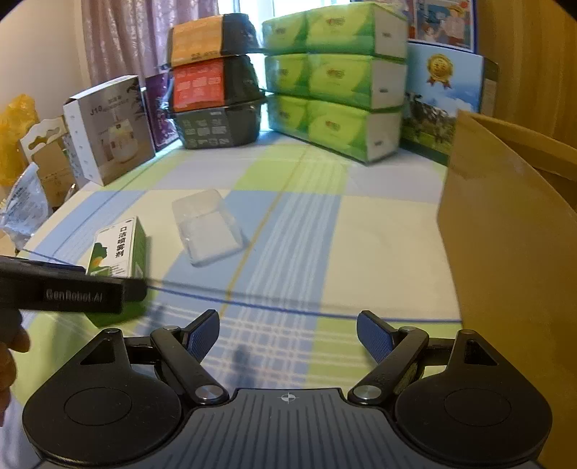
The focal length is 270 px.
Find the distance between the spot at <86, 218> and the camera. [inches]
Around 13.2 inches.
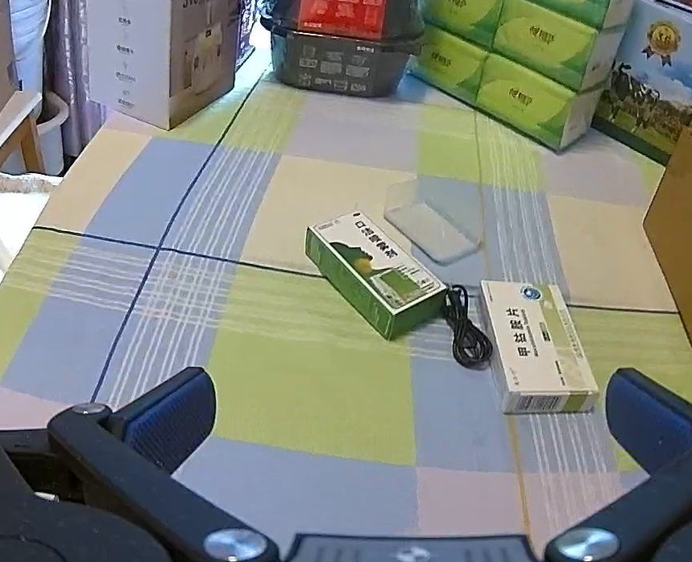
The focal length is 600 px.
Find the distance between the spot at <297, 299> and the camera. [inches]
Around 18.8 inches.
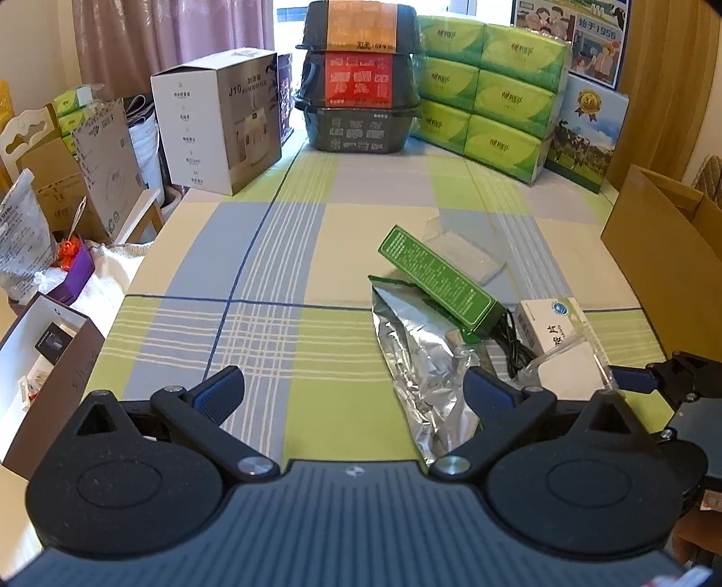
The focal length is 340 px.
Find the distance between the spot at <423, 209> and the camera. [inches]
Around 16.5 inches.
